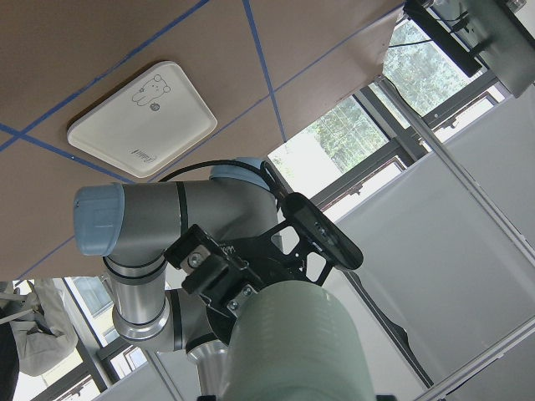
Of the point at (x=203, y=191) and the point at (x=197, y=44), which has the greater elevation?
point at (x=203, y=191)
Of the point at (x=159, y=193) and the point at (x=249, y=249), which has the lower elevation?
point at (x=159, y=193)
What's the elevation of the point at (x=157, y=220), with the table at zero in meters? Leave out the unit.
0.267
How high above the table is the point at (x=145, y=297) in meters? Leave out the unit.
0.306
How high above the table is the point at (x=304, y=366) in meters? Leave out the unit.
0.428
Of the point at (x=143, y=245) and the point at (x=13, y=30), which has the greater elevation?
point at (x=143, y=245)
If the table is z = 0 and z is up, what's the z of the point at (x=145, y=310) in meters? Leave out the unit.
0.314
